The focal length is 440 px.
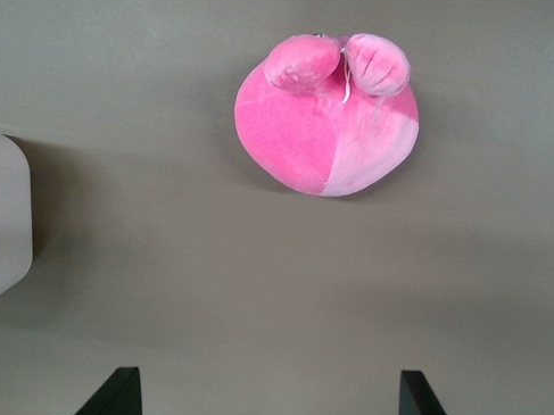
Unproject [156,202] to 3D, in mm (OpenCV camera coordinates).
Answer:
(-150, -5, 560)

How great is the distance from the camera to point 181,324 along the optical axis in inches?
23.24

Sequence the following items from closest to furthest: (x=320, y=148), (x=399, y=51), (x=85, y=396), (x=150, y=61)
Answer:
1. (x=399, y=51)
2. (x=320, y=148)
3. (x=150, y=61)
4. (x=85, y=396)

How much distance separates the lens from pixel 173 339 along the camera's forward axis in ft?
1.95

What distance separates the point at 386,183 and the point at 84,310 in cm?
43.0

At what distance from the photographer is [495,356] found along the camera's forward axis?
553 millimetres

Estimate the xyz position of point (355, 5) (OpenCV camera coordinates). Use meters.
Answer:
(0.088, -0.225, 0.489)

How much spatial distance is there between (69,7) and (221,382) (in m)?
0.50

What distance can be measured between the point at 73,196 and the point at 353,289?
0.37 meters

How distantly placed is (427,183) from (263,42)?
0.25m

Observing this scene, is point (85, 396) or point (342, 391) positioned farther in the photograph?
point (85, 396)

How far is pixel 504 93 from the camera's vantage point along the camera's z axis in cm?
48.9

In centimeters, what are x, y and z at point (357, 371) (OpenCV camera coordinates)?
(10.9, 22.0, 57.7)

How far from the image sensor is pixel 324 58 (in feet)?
1.07

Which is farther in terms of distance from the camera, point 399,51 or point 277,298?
point 277,298

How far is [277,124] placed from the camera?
40.4 cm

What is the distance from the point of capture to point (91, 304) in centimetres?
59.8

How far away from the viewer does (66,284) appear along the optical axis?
23.44 inches

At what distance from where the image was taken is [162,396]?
24.24 inches

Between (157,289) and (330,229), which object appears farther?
(157,289)

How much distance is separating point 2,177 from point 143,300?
0.22m

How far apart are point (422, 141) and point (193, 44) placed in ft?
0.94

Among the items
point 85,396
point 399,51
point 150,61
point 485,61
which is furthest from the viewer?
point 85,396
